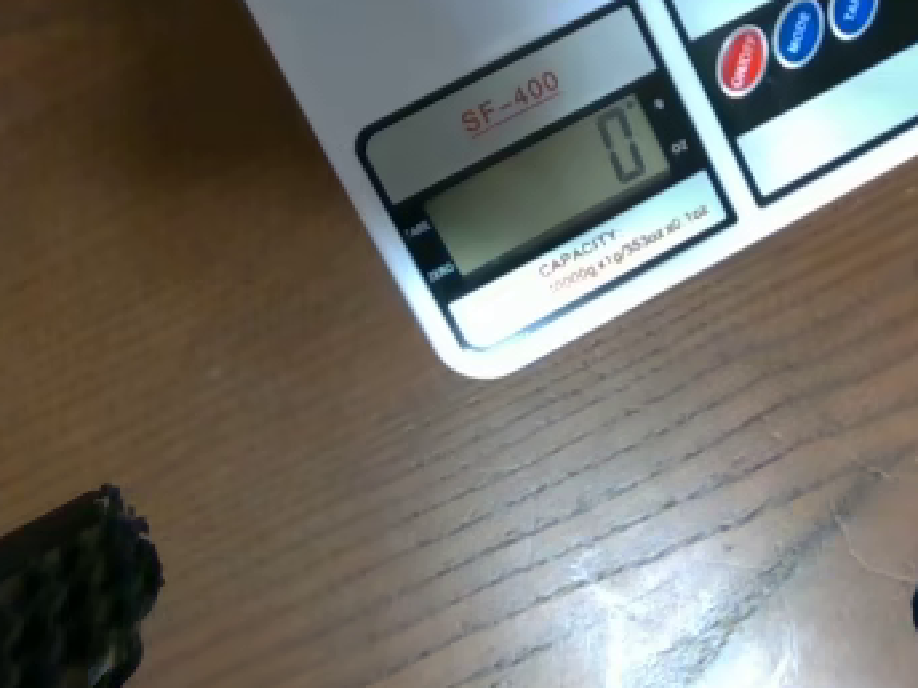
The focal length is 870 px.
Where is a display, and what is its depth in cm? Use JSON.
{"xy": [599, 158], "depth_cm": 19.1}
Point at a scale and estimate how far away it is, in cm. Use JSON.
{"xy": [604, 86], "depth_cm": 18.9}
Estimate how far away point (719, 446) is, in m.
0.212
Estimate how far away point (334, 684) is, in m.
0.205
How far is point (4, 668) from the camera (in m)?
0.078
